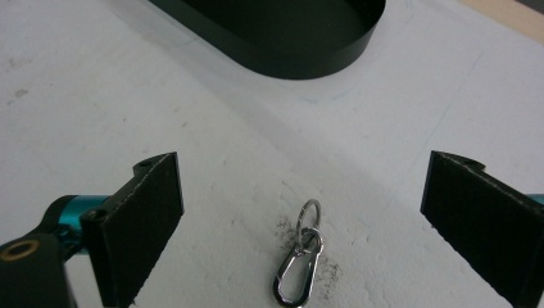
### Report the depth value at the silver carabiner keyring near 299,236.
0.175 metres.

